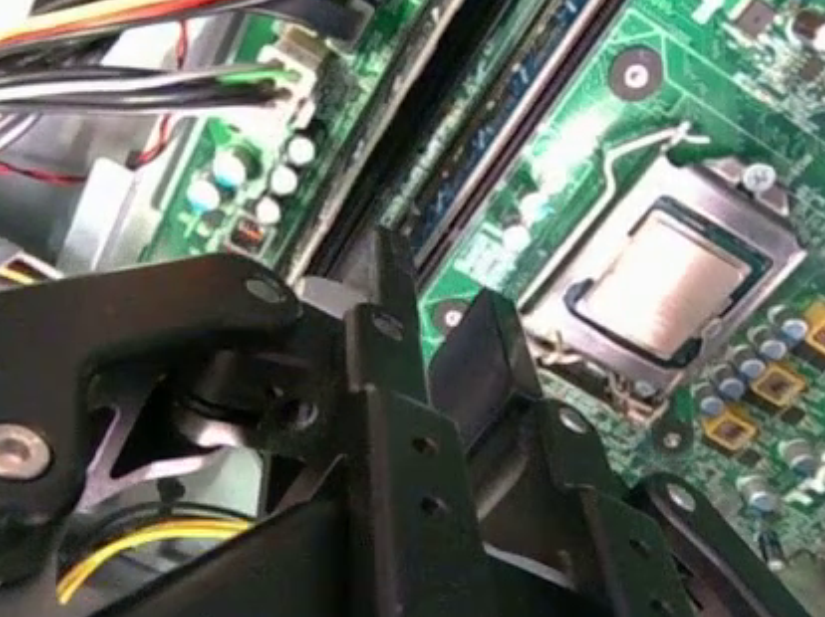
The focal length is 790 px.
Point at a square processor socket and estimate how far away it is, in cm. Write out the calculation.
Location: (674, 279)
Edge pixels: (621, 337), (706, 239)
Size in pixels = √((706 − 621)² + (337 − 239)²) = 130 px
True size ≈ 3.2 cm
Depth = focal length × true size / size in pixels = 790 × 3.2 / 130 = 19.4 cm
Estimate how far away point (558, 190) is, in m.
0.191
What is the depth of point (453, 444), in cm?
9.5
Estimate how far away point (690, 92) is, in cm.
17.6
